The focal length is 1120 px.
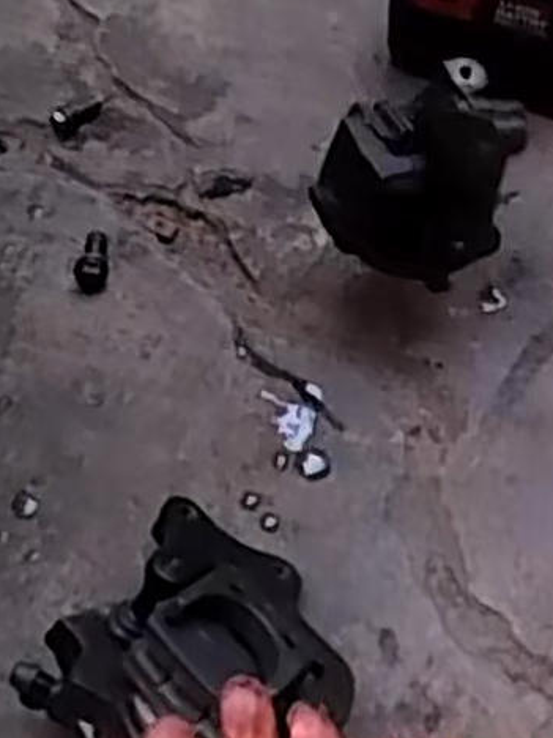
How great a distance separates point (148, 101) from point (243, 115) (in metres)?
0.052

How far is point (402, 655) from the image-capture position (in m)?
0.455

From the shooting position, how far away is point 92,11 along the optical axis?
24.46 inches

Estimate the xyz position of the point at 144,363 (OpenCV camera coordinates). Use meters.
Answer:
(-0.058, -0.004, 0.512)

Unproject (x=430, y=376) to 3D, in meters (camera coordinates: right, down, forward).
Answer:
(0.070, 0.003, 0.514)

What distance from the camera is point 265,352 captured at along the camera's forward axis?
1.696 ft

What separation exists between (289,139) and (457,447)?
188mm

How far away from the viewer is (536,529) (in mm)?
478

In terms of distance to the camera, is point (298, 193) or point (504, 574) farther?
point (298, 193)

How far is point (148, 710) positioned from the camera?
39.3 centimetres

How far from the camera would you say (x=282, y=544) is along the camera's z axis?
47.6cm

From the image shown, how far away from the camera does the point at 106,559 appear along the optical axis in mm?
475

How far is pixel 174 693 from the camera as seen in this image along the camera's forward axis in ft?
1.296

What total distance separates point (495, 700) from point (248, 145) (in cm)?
28.9

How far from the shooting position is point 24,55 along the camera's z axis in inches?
23.69

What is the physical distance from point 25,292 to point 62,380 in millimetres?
49

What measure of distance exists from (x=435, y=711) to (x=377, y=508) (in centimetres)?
8.1

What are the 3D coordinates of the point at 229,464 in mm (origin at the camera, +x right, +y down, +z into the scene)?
(-19, 38, 491)

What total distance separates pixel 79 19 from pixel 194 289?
0.191 metres
